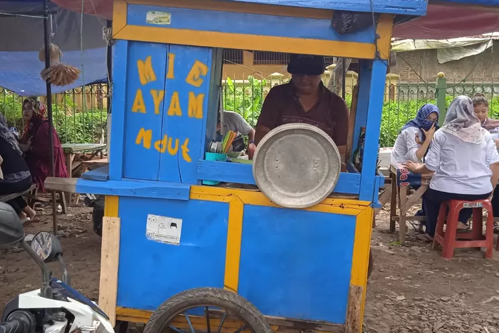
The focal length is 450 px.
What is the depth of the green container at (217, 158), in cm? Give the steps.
Edges: (216, 152), (212, 185)
Actual size ≈ 18.6 cm
Size in the image = √((216 − 212)² + (185 − 152)²) = 33 px
Distance from the camera = focal length × actual size / size in the image = 450 × 18.6 / 33 = 253.6 cm
